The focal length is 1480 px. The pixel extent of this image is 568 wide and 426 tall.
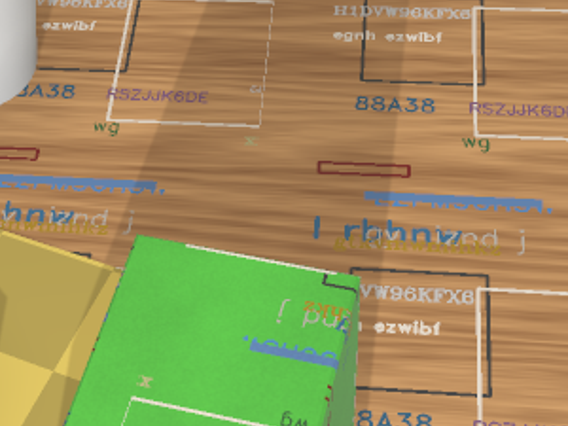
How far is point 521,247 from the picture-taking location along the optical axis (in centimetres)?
59.1

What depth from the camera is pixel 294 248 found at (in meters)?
0.592

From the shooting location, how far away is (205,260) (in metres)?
0.333

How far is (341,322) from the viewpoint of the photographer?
0.322 meters

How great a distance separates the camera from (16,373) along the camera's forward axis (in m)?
0.555

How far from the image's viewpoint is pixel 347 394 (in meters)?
0.349
